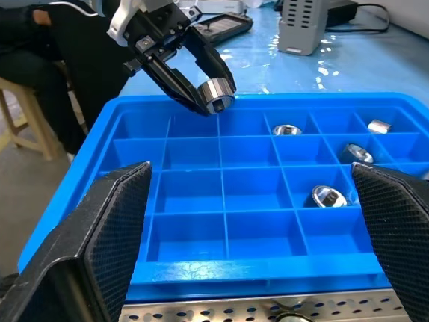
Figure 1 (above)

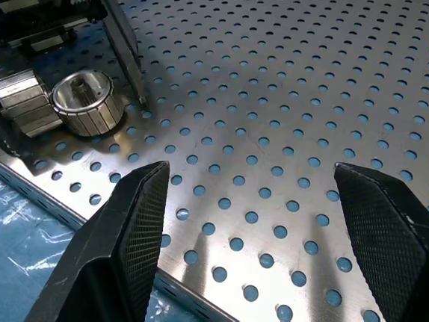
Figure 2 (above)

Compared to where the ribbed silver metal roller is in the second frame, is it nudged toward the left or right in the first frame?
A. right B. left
A
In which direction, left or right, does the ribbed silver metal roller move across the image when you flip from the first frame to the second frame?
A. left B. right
A
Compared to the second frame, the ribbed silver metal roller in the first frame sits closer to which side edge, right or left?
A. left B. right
B
